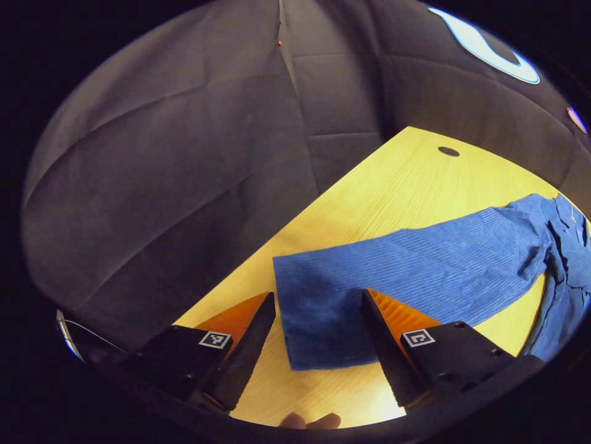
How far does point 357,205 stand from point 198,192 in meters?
0.419

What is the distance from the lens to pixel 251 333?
3.53 inches

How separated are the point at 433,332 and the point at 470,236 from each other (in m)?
0.177

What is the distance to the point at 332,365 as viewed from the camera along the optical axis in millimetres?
108

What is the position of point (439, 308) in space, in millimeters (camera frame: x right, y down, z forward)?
(122, 84, 120)

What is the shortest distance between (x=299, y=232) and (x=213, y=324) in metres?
0.145

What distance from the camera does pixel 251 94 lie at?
43.1 cm

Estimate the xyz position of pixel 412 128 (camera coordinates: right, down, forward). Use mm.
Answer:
(325, -310, 432)

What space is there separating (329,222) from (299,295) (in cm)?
10.2

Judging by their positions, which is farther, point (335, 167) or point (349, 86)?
point (335, 167)

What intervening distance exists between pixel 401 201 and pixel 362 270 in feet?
0.416

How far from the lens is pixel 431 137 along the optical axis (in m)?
0.382

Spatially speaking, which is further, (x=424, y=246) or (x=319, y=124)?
(x=319, y=124)

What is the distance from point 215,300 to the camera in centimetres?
16.8

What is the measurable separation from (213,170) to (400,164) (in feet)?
1.451

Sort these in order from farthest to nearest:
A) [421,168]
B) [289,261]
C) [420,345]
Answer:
[421,168] > [289,261] > [420,345]

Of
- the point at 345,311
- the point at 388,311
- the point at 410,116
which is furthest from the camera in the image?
the point at 410,116

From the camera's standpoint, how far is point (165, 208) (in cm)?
43.1

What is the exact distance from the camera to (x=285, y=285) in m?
0.168

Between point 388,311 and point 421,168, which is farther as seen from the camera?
point 421,168

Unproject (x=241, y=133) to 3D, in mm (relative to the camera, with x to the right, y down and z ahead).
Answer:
(-153, -274, 478)

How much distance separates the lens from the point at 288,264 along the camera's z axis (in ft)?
0.608

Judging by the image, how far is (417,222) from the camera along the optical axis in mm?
200
